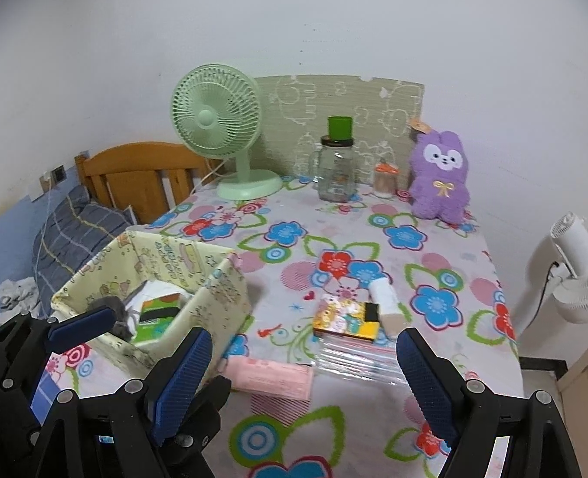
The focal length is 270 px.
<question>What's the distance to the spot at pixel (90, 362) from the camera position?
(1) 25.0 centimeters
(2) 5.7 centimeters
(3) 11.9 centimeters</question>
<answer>(1)</answer>
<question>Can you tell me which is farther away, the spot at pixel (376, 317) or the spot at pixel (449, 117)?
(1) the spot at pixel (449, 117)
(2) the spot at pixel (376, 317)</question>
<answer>(1)</answer>
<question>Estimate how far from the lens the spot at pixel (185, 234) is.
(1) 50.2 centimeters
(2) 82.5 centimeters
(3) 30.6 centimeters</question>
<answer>(1)</answer>
